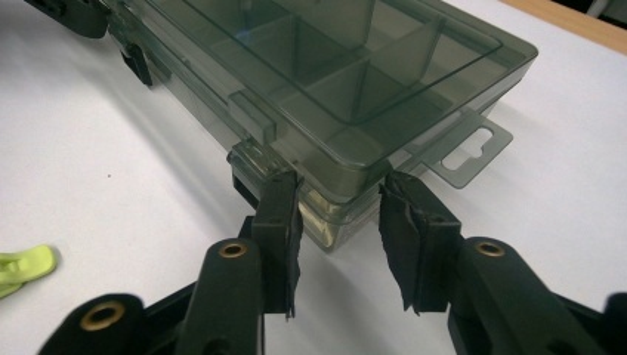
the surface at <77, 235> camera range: 133 mm
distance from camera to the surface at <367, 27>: 208 mm
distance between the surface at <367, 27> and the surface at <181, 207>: 159 mm
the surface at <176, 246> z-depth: 133 mm
